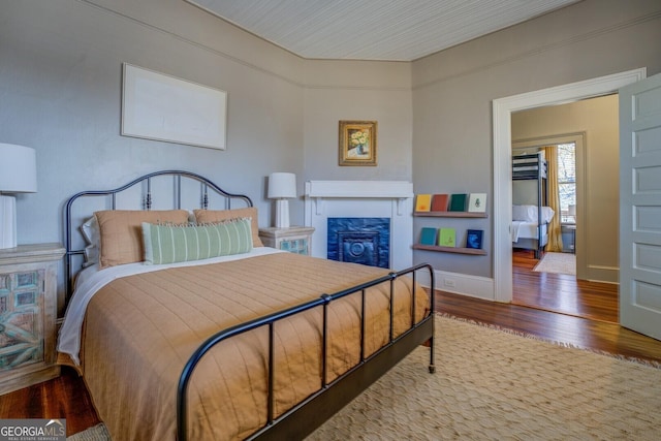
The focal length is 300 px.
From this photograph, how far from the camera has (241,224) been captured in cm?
255

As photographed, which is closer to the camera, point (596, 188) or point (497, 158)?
point (497, 158)

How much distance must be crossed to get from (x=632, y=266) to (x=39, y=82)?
494 cm

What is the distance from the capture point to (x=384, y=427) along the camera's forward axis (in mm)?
1472

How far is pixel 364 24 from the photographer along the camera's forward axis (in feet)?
10.9

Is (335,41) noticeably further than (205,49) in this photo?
Yes

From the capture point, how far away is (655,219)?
7.96 feet

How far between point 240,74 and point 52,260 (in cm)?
253

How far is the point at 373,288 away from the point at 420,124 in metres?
3.17

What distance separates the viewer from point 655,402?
1647 mm

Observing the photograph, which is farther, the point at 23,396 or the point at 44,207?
the point at 44,207

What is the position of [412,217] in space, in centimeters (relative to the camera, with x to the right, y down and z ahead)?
(114, -4, 415)

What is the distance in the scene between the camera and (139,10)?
2598 millimetres

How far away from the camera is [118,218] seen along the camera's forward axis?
7.03 ft

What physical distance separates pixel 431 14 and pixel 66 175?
3684mm

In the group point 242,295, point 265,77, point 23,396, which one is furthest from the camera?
point 265,77

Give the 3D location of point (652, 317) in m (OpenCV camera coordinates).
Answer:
(2.64, 0.80, 2.45)

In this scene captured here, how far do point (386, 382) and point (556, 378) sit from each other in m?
1.08

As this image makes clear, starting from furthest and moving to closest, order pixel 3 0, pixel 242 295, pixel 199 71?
pixel 199 71, pixel 3 0, pixel 242 295

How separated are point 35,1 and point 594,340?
497 centimetres

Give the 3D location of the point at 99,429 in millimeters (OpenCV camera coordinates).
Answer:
(-1123, 1015, 1451)

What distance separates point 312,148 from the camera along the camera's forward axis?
410 centimetres

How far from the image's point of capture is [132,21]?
2.56 meters
